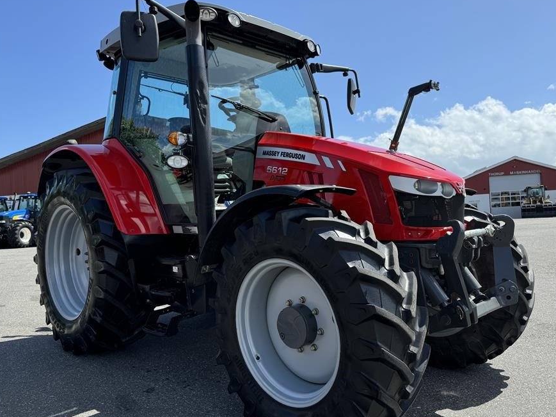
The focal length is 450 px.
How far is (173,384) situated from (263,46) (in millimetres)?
2486

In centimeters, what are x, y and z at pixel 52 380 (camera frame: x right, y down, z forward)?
(-158, 121, 317)

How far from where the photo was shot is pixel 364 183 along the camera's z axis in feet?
8.23

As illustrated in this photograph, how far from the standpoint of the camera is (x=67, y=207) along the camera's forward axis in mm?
3819

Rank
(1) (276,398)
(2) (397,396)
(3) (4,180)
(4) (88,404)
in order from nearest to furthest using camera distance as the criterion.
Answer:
1. (2) (397,396)
2. (1) (276,398)
3. (4) (88,404)
4. (3) (4,180)

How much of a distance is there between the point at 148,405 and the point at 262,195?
149 cm

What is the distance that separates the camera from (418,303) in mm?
2373

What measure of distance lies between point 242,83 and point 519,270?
232cm

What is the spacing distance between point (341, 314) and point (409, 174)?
94 cm

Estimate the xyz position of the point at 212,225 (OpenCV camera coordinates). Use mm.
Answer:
(-396, 101, 2743)

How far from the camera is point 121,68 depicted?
3669mm

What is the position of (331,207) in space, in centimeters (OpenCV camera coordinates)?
(28, 0, 237)

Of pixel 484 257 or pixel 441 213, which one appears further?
pixel 484 257

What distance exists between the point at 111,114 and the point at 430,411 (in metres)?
3.27

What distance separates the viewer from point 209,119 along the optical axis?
281 cm

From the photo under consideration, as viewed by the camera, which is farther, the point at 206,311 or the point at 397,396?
the point at 206,311

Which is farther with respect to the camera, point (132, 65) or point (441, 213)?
point (132, 65)

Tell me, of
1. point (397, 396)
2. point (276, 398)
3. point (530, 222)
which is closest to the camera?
point (397, 396)

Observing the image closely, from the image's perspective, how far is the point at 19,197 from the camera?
19499mm

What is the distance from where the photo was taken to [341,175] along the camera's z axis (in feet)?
8.46

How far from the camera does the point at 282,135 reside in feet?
9.60

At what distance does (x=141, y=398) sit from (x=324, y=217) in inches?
66.2

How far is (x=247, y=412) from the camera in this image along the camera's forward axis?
91.9 inches
